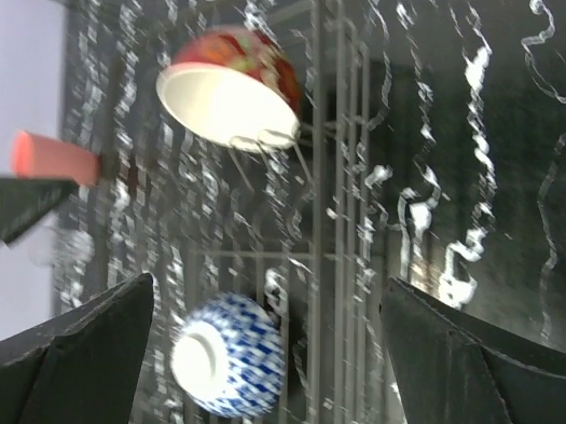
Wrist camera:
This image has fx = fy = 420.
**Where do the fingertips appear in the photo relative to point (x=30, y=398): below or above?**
above

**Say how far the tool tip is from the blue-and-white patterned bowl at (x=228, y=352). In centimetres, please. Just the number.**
22.7

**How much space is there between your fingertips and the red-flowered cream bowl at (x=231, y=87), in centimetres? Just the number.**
20.2

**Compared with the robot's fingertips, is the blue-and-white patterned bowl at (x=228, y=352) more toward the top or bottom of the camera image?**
bottom

